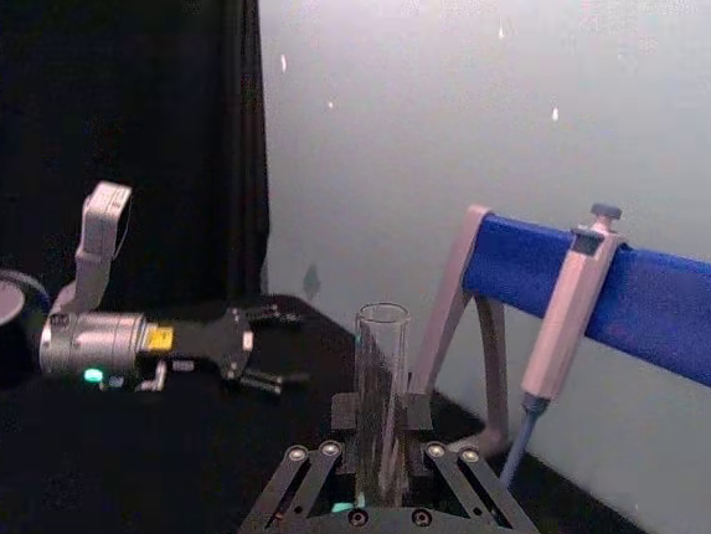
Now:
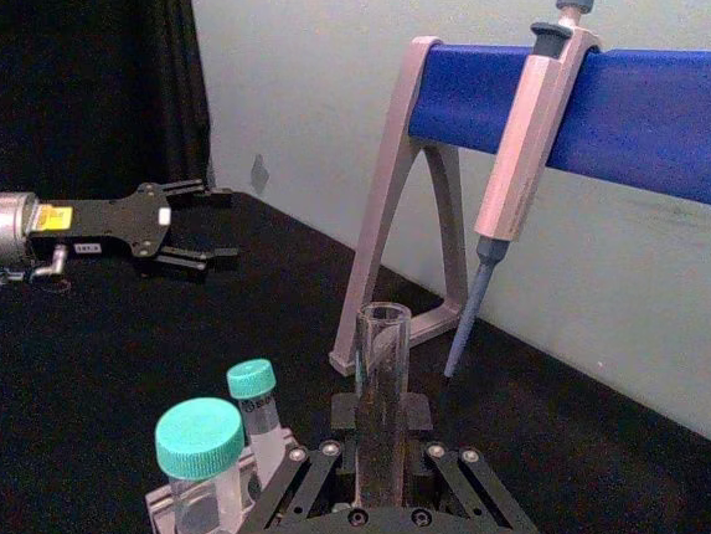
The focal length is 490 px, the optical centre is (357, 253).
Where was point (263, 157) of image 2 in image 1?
[317, 267]
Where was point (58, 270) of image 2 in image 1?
[160, 384]
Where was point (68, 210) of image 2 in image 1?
[170, 331]
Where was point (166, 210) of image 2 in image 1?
[249, 335]
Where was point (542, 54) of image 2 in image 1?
[580, 251]
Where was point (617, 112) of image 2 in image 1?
[643, 302]
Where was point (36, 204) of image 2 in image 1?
[145, 324]
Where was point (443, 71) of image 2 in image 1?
[495, 238]
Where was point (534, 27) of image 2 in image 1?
[573, 231]
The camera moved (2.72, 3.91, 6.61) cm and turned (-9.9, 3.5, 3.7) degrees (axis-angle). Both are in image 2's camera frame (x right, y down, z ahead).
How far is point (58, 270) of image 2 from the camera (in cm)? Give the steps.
In image 1: (160, 384)
Lens distortion: small
With the camera's turn undone = (160, 384) rotated by (9.9, -3.5, -3.7) degrees = (138, 312)
Disparity in x = 138 - 58 = 80 px
Pixels from centre = 138 - 357 = -219 px
Depth = (focal length * move right - pixels from centre * move ahead) / disparity = (490 * 2.72 - (-219) * 6.61) / 80 = (1332.8 - (-1447.59)) / 80 = 2780.39 / 80 = 34.8 cm
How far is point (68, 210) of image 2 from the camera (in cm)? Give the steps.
In image 1: (170, 331)
Lens distortion: small
With the camera's turn undone = (170, 331) rotated by (9.9, -3.5, -3.7) degrees = (141, 260)
Disparity in x = 141 - 68 = 73 px
Pixels from centre = 141 - 357 = -216 px
Depth = (focal length * move right - pixels from centre * move ahead) / disparity = (490 * 2.72 - (-216) * 6.61) / 73 = (1332.8 - (-1427.76)) / 73 = 2760.56 / 73 = 37.8 cm
